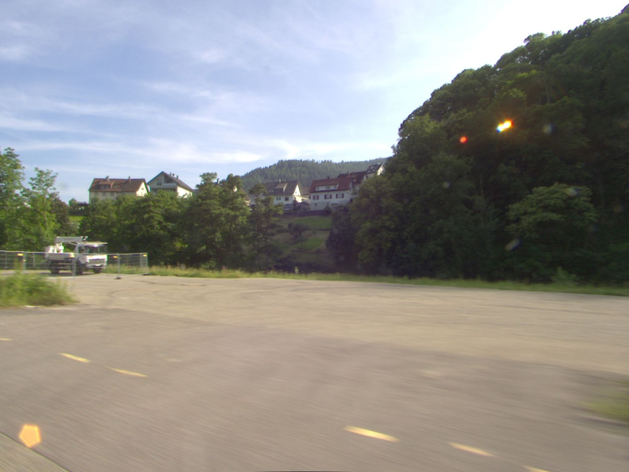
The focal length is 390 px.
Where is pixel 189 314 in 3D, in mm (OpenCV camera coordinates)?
(-3593, 2153, 10910)

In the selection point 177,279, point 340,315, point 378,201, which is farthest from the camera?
point 378,201

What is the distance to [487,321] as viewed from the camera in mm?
11593

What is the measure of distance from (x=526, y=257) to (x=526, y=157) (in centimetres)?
1658

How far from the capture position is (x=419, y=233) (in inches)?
3012

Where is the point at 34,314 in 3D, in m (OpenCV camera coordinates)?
(-7.26, 1.96, 9.73)

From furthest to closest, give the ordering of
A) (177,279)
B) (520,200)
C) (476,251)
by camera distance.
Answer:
(520,200)
(476,251)
(177,279)

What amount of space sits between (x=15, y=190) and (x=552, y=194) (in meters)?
74.4

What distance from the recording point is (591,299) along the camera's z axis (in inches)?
716

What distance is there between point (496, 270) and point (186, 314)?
5975 centimetres

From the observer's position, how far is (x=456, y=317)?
12412mm

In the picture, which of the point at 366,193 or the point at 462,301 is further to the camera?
the point at 366,193

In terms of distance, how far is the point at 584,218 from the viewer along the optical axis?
214 feet

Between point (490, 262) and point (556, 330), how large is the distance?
56106 millimetres

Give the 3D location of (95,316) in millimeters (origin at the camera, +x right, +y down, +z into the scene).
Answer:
(-5642, 1984, 9717)

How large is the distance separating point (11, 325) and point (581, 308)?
742 inches

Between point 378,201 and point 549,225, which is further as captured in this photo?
point 378,201

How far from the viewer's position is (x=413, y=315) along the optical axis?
12497 mm

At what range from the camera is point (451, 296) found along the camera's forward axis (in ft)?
64.2

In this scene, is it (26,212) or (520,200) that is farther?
(520,200)

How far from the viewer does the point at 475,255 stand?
61361 mm

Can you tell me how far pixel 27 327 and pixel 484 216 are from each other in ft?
230

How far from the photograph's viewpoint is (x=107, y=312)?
34.3 ft
